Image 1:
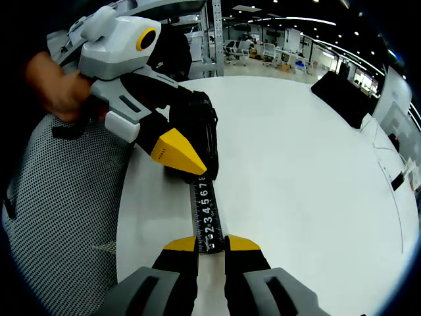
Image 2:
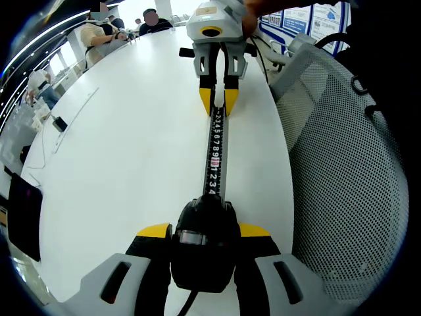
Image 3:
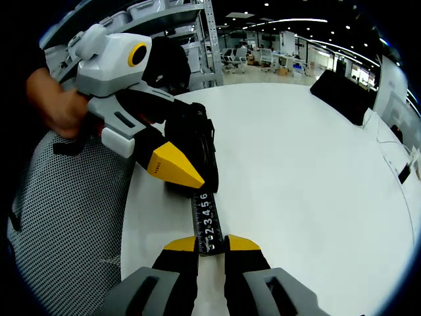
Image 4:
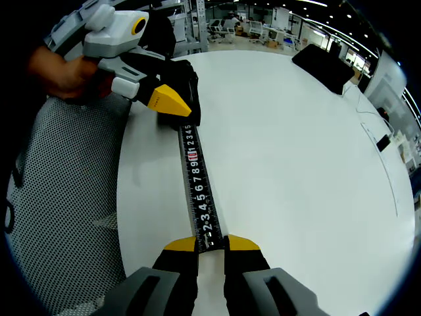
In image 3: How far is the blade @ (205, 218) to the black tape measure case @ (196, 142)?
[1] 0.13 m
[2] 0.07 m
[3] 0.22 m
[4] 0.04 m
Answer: 2
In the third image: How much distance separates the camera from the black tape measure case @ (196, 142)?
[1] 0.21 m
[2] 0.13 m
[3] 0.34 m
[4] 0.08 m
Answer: 2
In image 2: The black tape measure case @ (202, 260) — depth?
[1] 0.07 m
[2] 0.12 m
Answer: 1
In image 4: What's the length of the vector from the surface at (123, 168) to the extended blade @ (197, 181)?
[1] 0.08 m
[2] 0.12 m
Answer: 2
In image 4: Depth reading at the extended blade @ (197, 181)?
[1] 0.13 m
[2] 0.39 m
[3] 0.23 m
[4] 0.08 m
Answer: 1
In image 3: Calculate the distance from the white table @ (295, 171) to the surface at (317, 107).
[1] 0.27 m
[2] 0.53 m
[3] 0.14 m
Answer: 1
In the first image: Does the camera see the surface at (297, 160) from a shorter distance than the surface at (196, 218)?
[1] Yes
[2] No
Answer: 2
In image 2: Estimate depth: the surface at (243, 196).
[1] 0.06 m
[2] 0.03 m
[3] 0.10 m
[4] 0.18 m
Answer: 4
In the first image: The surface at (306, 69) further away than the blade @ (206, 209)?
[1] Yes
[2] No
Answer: 1
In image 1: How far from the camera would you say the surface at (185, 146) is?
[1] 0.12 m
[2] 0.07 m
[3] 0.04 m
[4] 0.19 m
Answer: 1
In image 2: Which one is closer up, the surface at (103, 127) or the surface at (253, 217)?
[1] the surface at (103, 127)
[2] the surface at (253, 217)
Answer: 2
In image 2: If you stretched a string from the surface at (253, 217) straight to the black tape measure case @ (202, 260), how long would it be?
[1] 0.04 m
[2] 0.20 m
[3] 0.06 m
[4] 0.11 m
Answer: 4
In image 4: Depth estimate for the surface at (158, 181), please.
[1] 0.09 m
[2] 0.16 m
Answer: 2
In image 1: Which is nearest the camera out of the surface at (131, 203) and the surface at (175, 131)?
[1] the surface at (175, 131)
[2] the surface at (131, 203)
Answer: 1
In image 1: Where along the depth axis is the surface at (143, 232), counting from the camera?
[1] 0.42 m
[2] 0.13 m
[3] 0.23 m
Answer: 2
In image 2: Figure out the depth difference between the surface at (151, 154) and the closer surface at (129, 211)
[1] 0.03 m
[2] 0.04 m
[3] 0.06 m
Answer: 2
